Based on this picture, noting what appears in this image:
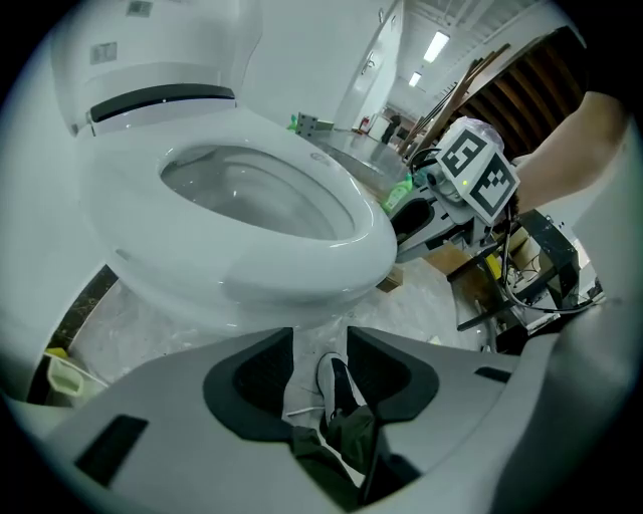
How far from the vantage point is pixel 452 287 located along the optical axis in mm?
1133

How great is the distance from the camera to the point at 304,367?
462mm

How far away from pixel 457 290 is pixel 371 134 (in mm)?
4760

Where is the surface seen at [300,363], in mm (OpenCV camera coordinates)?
(-69, 386, 466)

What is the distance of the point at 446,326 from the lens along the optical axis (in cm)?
82.5

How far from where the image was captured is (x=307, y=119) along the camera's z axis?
48.2cm

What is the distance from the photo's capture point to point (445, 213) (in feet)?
0.517

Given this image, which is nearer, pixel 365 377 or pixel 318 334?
pixel 365 377

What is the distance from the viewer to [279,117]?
76.1 cm

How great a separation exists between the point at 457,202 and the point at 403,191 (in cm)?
78.6

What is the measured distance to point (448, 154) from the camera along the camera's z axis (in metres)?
0.143

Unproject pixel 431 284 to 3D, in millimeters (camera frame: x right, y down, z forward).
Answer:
(876, 236, 1033)

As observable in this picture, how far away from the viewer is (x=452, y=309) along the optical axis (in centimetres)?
95.4

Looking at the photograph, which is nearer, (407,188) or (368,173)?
(407,188)

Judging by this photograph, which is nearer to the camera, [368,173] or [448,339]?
[448,339]

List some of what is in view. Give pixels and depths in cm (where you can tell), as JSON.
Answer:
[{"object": "seat", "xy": [251, 270]}, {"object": "shoe", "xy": [337, 381], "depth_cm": 40.7}]

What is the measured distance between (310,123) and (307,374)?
3.120ft

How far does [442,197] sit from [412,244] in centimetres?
8.0
